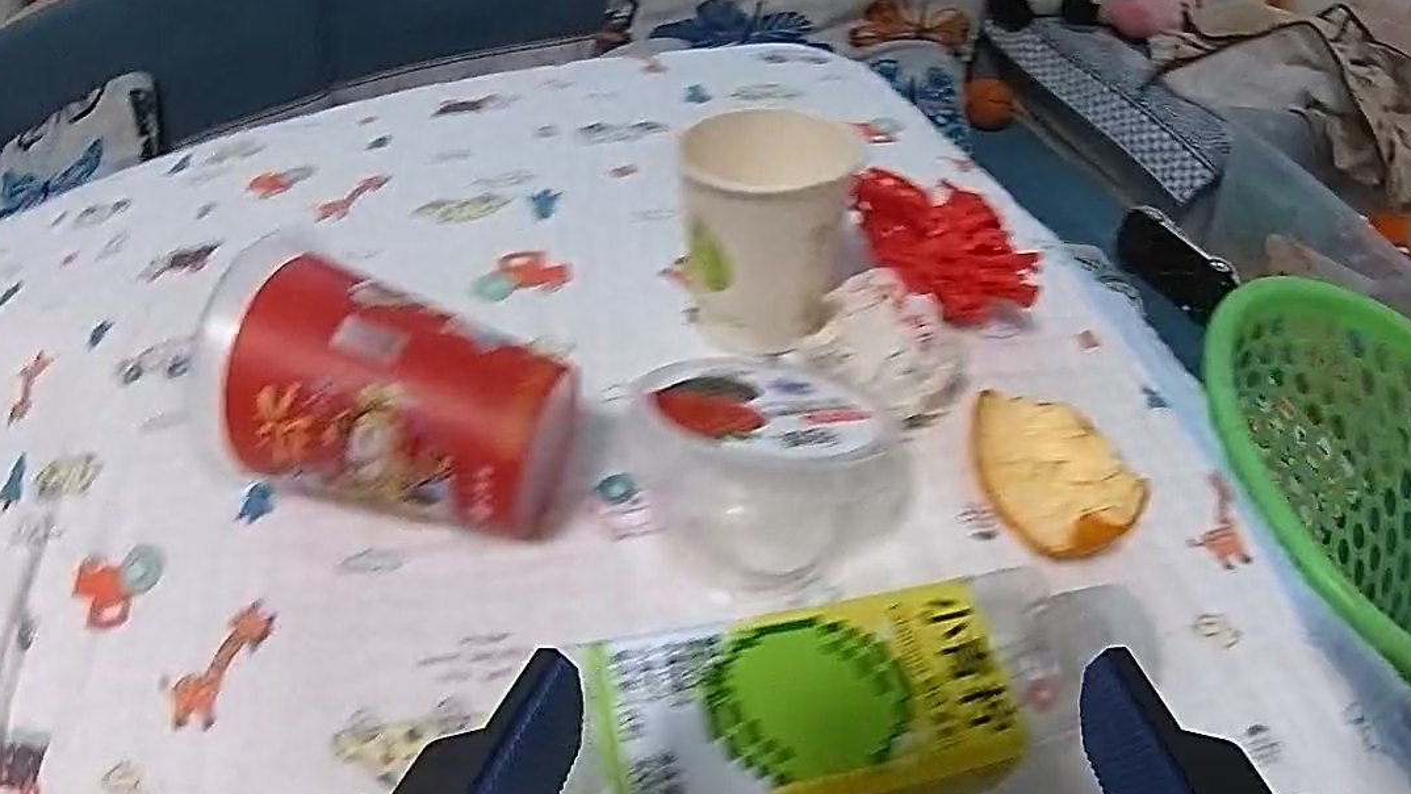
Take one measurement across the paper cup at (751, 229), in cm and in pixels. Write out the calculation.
Actual size ≈ 6.4 cm
Endpoints: (683, 230), (852, 229)
Apparent size = √((852 - 683)² + (230 - 229)²) = 169 px
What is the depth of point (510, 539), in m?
0.252
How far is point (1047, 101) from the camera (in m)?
1.201
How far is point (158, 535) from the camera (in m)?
0.226
